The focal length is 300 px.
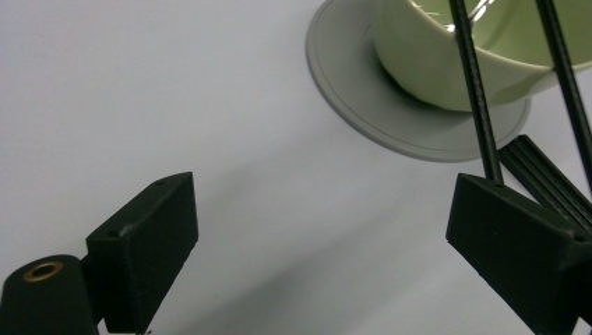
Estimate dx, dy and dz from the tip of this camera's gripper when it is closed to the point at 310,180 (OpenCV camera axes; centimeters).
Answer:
(-0.2, 0.0, 5.2)

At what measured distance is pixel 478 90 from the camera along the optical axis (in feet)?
0.39

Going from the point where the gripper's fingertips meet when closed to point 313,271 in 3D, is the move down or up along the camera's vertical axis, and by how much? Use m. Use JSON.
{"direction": "down", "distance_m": 0.043}

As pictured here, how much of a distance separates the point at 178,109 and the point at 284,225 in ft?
0.30

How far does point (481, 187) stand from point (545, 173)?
0.14 meters

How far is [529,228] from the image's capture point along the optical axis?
69 millimetres

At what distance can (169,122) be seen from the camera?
0.17 metres

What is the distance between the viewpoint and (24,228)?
13.9 cm

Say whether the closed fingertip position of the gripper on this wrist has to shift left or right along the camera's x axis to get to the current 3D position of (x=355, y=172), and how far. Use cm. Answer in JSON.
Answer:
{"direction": "right", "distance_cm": 2.4}

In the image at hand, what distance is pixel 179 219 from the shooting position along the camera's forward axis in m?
0.08

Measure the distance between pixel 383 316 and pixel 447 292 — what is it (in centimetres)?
3.6

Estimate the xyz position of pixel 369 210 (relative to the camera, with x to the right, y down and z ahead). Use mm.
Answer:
(39, 23, 162)

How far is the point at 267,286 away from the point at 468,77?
0.410 ft

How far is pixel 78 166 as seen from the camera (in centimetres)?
15.4

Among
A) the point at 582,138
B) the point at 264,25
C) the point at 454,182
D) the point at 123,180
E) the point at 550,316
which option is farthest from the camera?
the point at 264,25

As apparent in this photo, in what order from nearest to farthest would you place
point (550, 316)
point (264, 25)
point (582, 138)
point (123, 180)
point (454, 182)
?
point (550, 316) < point (582, 138) < point (123, 180) < point (454, 182) < point (264, 25)

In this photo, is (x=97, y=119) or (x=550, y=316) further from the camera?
(x=97, y=119)

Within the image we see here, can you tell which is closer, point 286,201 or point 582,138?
point 582,138

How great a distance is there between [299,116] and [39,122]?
0.14 meters

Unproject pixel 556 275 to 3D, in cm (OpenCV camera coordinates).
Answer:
(5.5, 2.3, 6.3)

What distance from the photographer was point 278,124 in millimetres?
178

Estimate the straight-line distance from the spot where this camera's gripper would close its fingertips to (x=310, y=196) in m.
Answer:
0.05

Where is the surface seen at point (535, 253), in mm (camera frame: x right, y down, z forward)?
(54, 19, 67)

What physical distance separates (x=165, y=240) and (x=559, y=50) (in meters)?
0.16

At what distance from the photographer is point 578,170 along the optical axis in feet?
0.62

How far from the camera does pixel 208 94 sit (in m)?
0.18
